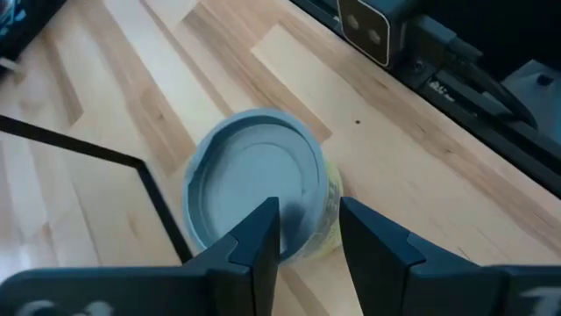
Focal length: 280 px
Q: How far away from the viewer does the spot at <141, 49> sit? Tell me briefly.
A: In camera coordinates, the spot at <141, 49> has a depth of 29.8 centimeters.
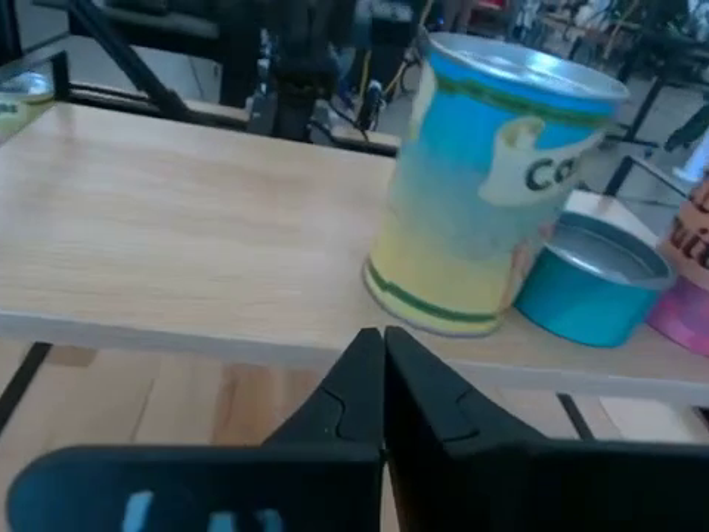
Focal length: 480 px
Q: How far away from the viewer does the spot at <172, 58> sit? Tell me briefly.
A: In camera coordinates, the spot at <172, 58> has a depth of 103.5 centimeters.
